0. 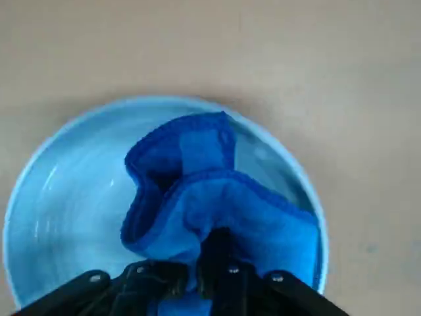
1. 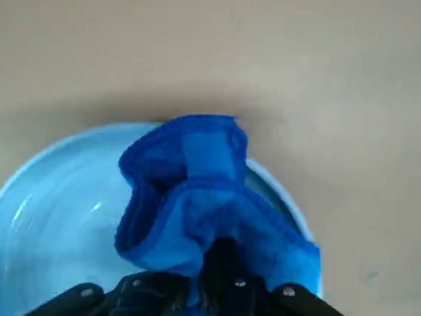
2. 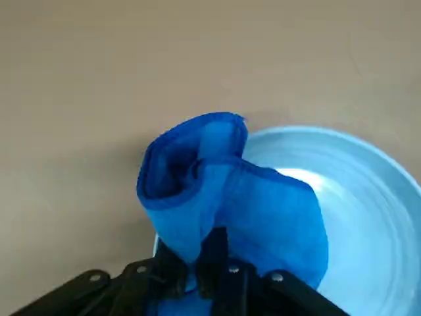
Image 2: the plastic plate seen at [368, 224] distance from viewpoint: 184 mm
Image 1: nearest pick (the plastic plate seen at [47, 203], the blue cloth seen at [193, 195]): the blue cloth
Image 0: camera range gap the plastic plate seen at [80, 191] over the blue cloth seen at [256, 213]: 40 mm
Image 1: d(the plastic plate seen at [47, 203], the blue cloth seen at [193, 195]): 100 mm
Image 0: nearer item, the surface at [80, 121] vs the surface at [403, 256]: the surface at [80, 121]
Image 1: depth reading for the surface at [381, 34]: 158 mm
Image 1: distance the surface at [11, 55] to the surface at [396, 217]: 252 mm
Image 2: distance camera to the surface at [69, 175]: 207 mm
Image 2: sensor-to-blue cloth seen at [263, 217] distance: 129 mm
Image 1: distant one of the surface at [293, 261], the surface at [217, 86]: the surface at [217, 86]
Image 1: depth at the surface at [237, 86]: 165 mm
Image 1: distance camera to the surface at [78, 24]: 163 mm
